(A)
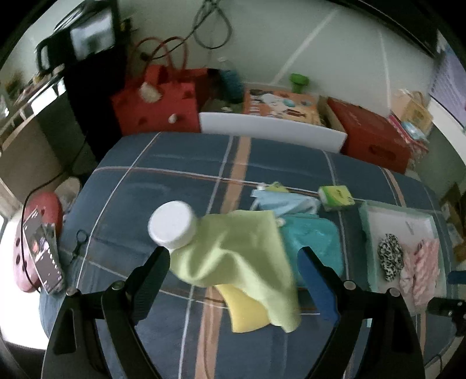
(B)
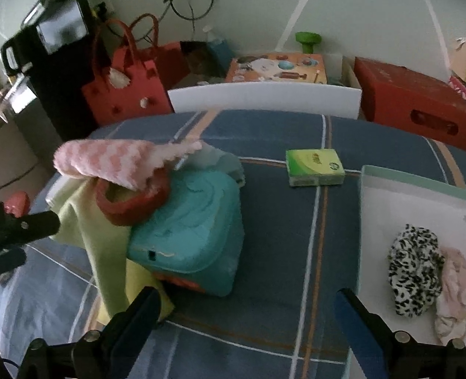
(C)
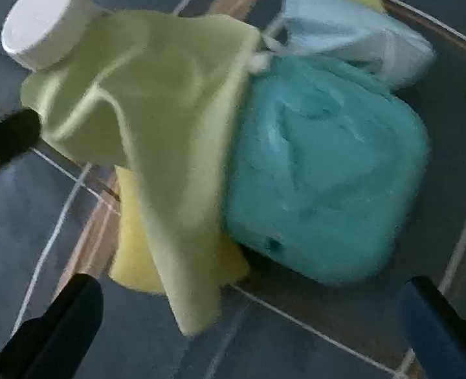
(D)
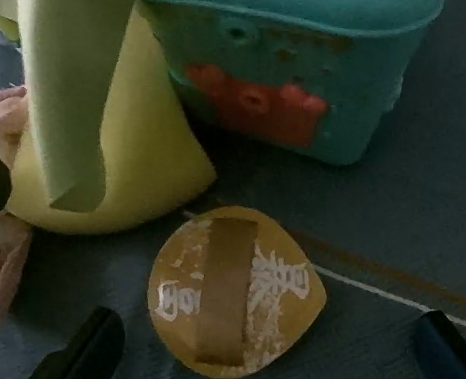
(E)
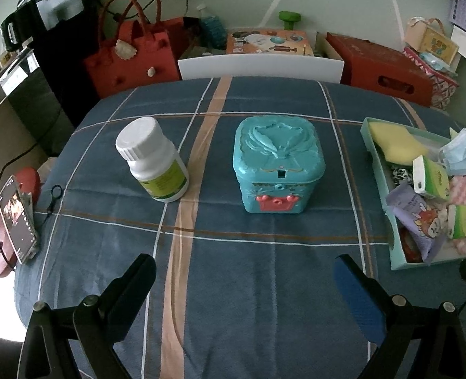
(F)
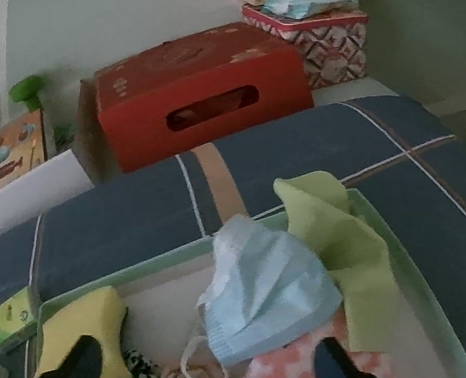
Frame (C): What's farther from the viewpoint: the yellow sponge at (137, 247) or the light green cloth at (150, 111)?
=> the yellow sponge
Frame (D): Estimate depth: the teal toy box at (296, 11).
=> 2.7 in
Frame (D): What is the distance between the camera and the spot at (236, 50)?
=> 3.5 in
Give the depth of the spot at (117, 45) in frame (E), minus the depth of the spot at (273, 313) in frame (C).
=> 7.0 in
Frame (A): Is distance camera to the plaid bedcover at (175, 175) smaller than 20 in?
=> yes
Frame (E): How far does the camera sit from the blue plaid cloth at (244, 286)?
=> 7.6 in
